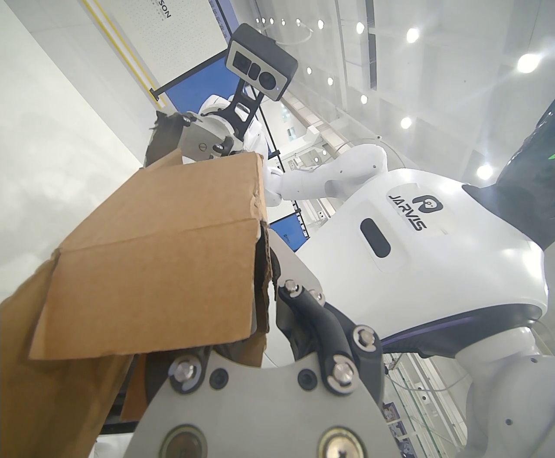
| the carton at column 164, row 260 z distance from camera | 7.6 cm |
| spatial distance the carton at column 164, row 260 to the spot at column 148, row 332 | 2.4 cm |
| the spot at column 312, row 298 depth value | 8.5 cm |
